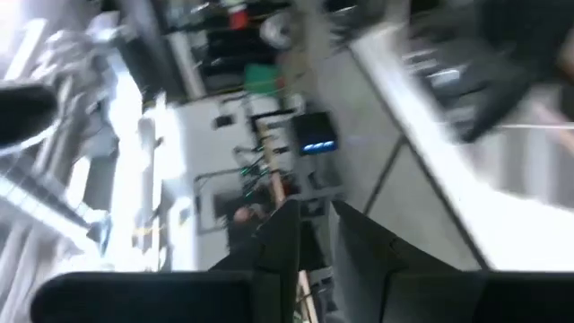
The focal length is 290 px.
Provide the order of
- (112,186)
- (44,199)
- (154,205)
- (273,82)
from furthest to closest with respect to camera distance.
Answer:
(273,82), (154,205), (112,186), (44,199)

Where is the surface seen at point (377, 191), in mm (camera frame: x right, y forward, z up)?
(785, 2590, -239)

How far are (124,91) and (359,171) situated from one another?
3.25 m

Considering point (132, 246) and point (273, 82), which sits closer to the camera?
point (132, 246)

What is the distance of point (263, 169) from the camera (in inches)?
144.06

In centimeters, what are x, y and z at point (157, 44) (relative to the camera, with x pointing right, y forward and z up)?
(-179.8, 394.5, 164.5)

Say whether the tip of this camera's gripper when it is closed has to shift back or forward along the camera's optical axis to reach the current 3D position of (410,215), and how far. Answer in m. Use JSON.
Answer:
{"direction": "forward", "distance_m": 2.016}

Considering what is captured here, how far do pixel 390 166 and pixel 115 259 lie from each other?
2.83 m

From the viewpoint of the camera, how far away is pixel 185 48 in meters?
4.09

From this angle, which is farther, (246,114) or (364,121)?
(246,114)

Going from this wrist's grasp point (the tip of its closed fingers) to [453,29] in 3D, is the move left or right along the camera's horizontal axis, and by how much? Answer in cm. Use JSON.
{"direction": "right", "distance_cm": 5.7}

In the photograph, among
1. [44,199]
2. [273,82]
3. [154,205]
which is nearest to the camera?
[44,199]

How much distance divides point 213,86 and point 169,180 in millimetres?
1631

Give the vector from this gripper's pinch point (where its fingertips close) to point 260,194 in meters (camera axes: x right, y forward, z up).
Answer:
(-0.380, 3.689, -0.365)

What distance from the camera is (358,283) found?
75 millimetres

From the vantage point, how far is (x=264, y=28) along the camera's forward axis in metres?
3.72

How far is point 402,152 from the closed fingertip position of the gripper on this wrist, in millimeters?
2132

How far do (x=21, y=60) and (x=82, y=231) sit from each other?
169.0cm

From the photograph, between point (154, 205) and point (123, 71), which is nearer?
point (154, 205)

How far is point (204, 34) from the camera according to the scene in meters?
4.06

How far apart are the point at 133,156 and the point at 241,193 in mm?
1412

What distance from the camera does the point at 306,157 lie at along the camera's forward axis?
368.8 centimetres

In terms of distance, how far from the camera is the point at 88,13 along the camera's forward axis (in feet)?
11.86

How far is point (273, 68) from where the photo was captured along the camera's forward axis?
15.322 feet

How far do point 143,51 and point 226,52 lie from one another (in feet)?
3.68

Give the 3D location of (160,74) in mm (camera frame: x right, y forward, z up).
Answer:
(-1861, 4205, 1306)

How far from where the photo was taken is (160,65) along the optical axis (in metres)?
4.12
